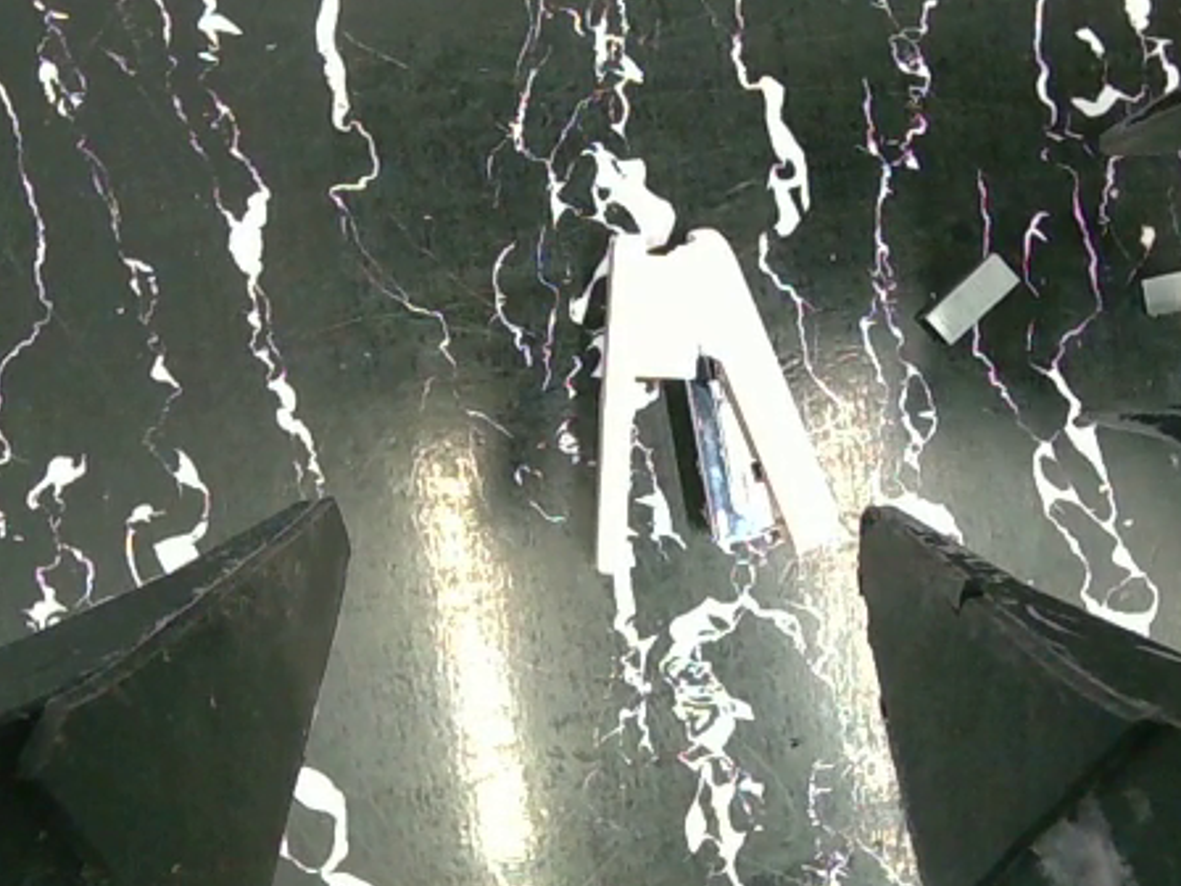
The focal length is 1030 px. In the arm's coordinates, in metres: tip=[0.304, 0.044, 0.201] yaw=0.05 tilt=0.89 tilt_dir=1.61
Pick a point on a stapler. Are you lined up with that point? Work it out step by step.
Stapler: pixel (734, 475)
Going straight down, the gripper lands at: (589, 470)
Offset right in the image ≈ 0.044 m
Offset up in the image ≈ 0.001 m
Image right, in the arm's axes = (cos(yaw), sin(yaw)) = (cos(0.05), sin(0.05)) = (0.999, 0.050)
Image up, in the arm's axes = (-sin(yaw), cos(yaw)) = (-0.050, 0.999)
Move = offset right × image right + offset up × image up = 0.044 × (0.999, 0.050) + 0.001 × (-0.050, 0.999) = (0.044, 0.003) m
New position = tip + move = (0.304, 0.044) + (0.044, 0.003) = (0.348, 0.047) m
Length of the move = √(0.044² + 0.003²) = 0.044 m
Lined up (within 0.02 m)? 0.044 ≥ 0.02, so no
